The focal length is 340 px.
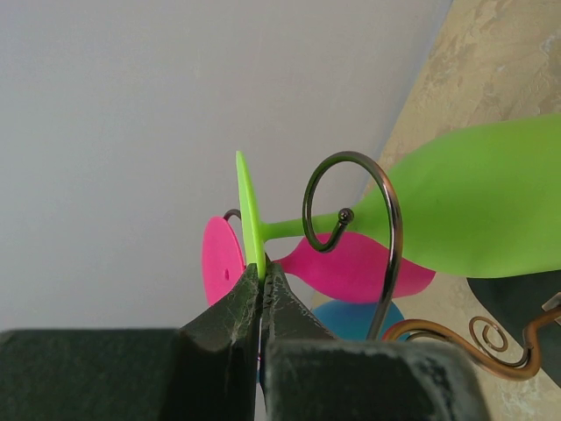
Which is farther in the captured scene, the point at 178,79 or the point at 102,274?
the point at 102,274

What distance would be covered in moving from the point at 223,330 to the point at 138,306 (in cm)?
51.7

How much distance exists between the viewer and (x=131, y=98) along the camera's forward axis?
0.364 metres

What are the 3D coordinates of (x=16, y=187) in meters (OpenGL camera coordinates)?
(-0.292, 0.028, -0.366)

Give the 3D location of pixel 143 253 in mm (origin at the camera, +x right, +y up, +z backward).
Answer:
(-201, -57, -482)

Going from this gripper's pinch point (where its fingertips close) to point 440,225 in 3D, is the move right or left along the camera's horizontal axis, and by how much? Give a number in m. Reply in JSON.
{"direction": "right", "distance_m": 0.075}

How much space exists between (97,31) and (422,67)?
0.406 metres

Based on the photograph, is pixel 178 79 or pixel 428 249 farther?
pixel 178 79

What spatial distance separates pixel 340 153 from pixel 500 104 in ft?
1.188

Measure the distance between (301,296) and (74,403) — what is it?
700mm

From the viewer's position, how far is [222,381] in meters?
0.049

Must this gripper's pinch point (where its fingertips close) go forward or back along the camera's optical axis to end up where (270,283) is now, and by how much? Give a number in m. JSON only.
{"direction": "back", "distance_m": 0.033}

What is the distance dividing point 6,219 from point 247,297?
41.2cm

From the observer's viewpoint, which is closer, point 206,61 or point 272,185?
point 206,61

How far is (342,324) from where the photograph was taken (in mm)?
271

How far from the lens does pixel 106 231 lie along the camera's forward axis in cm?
44.0

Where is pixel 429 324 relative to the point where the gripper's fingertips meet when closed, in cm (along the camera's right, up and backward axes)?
(11.0, -5.2, -8.9)

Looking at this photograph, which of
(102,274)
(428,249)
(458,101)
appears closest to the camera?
(428,249)

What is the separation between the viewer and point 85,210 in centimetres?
41.2

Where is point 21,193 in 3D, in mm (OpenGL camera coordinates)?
(-291, 22, -372)

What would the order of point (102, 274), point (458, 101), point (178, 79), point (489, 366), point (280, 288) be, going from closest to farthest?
point (280, 288) < point (489, 366) < point (178, 79) < point (458, 101) < point (102, 274)

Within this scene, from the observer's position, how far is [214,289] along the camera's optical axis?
0.234 meters

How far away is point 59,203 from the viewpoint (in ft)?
1.293

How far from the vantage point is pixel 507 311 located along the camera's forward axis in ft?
1.215

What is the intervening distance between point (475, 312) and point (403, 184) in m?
0.351

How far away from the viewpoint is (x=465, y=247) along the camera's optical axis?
14.6 cm

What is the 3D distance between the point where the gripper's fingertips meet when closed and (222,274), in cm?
8.3
